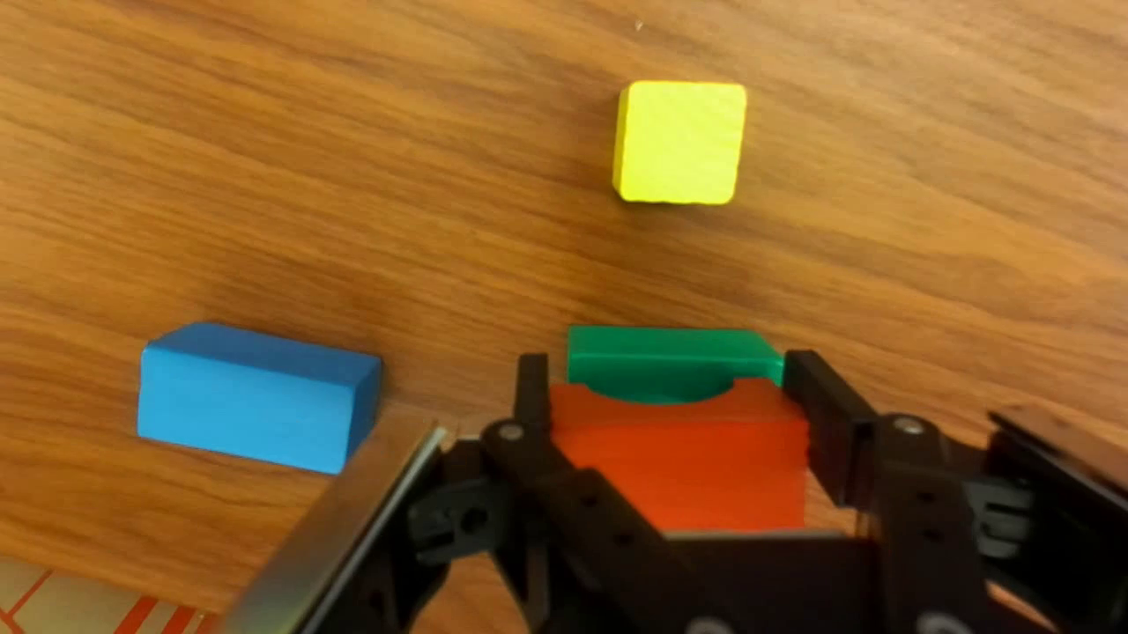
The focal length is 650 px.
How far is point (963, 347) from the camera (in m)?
0.207
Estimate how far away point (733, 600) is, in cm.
8.2
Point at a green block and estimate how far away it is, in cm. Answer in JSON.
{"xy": [670, 343], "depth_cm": 18.5}
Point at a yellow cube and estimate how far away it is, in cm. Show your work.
Position in the image: (681, 142)
Opposite edges: (676, 203), (682, 81)
Size in pixels = √((682 - 676)² + (203 - 81)²) = 122 px
True size ≈ 3.0 cm
Depth = focal length · true size / size in pixels = 650 · 3.0 / 122 = 16.0 cm
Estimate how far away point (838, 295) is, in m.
0.203
